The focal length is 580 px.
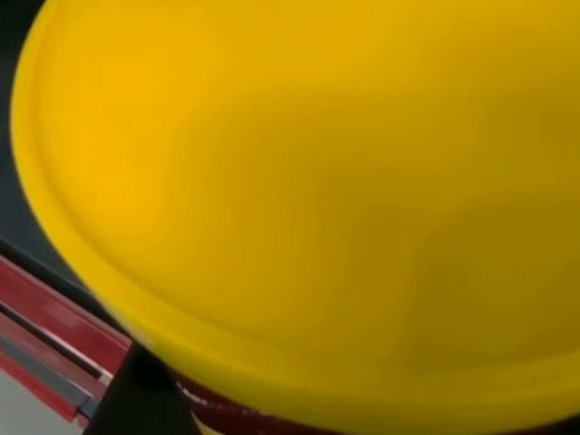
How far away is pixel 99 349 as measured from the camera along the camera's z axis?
1.166ft

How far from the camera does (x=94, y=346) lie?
357 mm

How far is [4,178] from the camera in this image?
1.426 feet

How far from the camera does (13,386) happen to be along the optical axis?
1.32m
